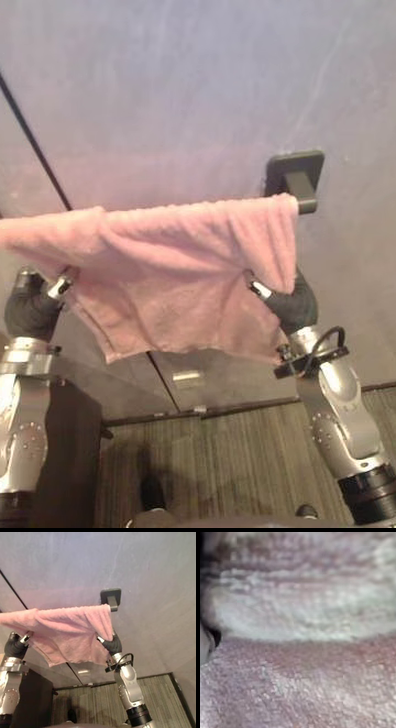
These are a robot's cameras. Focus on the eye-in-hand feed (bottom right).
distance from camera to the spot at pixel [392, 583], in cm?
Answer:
10.0 cm
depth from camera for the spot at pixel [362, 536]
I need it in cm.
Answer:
8.6 cm
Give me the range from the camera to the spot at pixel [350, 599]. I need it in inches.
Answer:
4.2 in
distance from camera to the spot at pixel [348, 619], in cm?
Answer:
11.9 cm
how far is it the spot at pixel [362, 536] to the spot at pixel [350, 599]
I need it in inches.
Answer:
1.1 in
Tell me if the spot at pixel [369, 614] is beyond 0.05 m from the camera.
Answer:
yes
